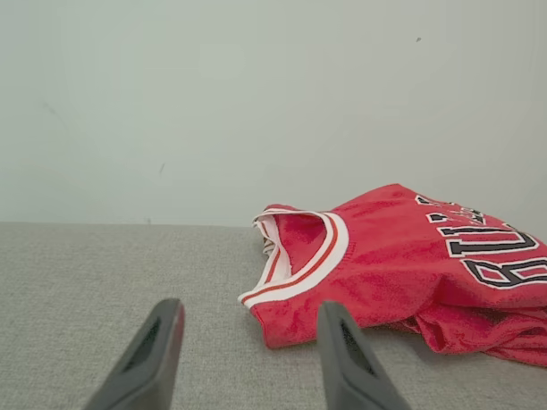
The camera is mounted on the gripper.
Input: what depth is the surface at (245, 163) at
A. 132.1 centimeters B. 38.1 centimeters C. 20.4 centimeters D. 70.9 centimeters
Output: D
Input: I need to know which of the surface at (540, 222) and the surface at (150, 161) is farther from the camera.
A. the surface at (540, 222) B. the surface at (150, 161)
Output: A
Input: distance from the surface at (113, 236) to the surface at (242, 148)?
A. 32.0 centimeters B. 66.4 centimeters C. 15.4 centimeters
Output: A
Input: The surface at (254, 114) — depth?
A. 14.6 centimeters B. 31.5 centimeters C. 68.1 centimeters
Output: C
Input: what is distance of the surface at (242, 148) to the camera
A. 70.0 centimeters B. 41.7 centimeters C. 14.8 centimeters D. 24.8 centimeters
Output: A
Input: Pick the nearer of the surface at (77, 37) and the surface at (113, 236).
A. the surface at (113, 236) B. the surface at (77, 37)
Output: A
